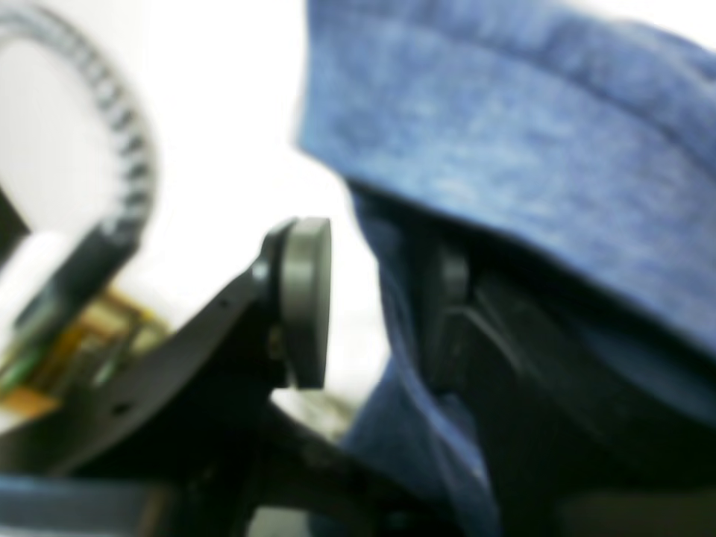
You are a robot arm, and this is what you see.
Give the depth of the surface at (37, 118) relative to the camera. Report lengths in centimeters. 31
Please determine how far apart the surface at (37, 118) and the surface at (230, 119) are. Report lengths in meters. 0.20
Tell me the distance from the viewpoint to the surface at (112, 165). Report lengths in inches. 10
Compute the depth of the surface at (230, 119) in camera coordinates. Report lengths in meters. 0.22
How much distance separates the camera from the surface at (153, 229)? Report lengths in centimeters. 24
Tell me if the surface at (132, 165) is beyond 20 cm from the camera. Yes.
